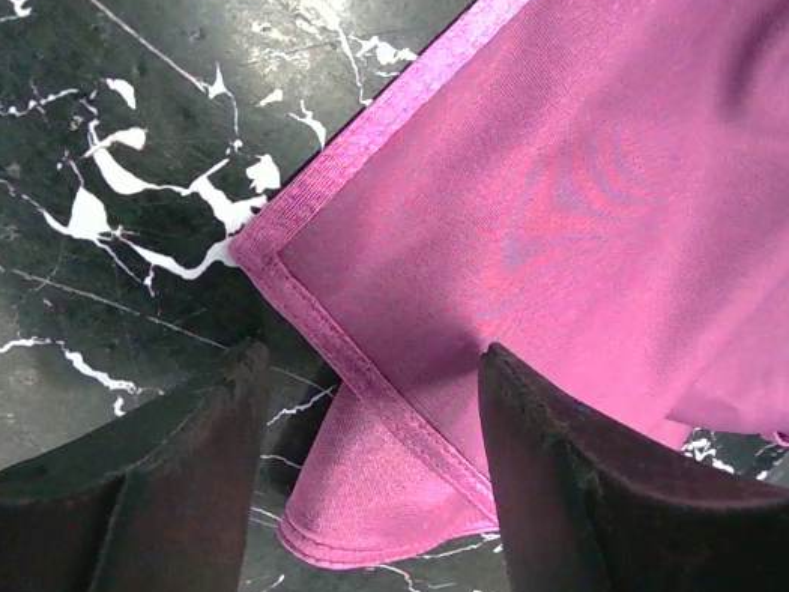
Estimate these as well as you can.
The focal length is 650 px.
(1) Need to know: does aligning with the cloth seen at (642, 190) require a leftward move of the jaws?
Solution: no
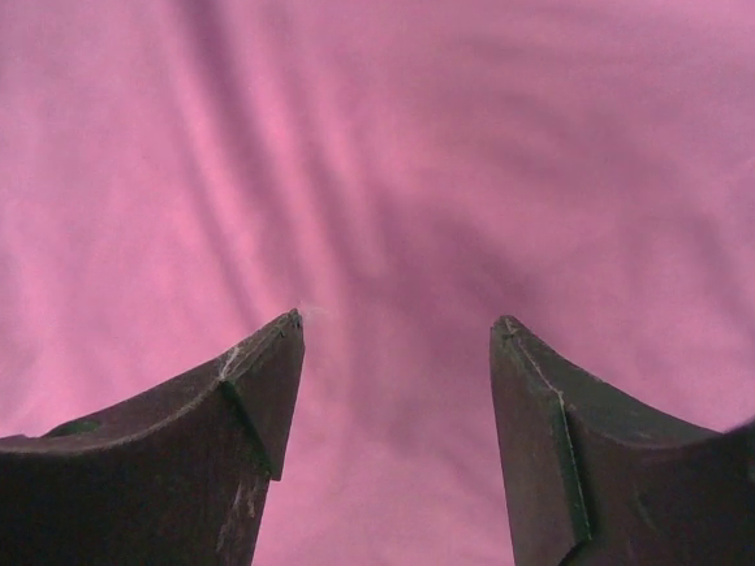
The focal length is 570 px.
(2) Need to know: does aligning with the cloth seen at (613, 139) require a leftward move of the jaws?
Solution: no
